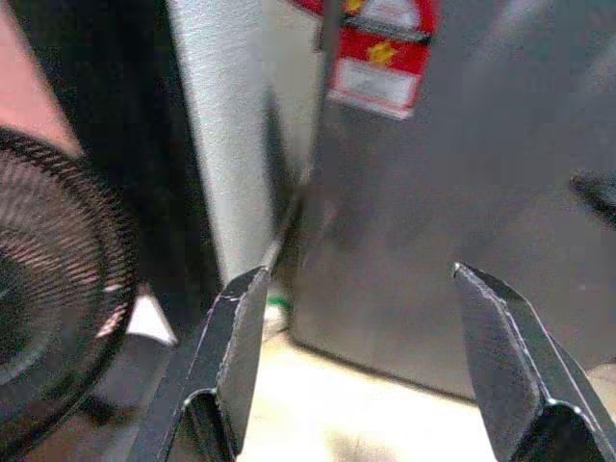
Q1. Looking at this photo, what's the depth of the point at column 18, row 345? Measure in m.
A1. 0.403 m

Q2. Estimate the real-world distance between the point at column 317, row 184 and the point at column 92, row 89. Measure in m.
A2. 0.243 m

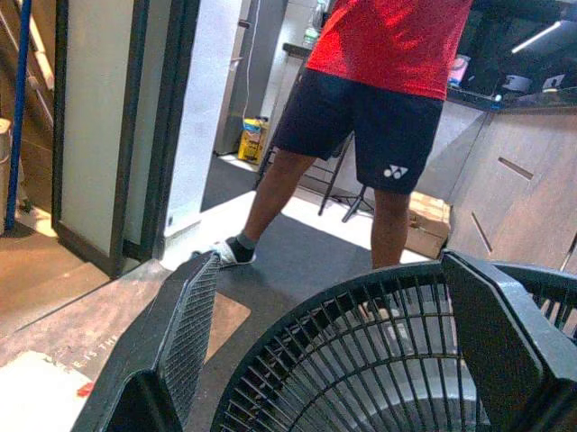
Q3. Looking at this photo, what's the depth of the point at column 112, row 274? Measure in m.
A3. 1.037 m

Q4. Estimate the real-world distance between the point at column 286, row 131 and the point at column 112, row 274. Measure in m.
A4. 0.643 m

